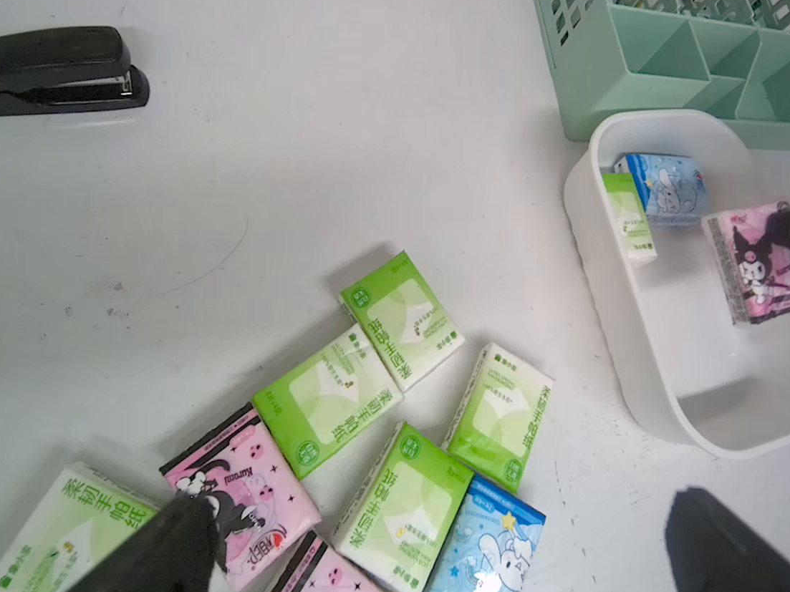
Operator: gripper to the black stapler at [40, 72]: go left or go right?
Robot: left
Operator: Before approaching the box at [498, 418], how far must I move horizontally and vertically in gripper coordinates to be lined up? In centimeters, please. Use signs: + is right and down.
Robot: +3.5, +14.7
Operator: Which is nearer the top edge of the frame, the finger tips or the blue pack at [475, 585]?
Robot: the finger tips
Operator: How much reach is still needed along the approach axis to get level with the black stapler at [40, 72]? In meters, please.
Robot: 0.242
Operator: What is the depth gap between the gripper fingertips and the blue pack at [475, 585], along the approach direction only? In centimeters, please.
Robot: 10.0
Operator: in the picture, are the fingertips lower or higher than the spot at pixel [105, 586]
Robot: higher
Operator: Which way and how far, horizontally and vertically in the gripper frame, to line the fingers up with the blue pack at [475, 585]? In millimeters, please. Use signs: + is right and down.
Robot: +18, +200
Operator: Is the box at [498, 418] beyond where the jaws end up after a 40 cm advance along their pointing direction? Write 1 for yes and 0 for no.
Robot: 0
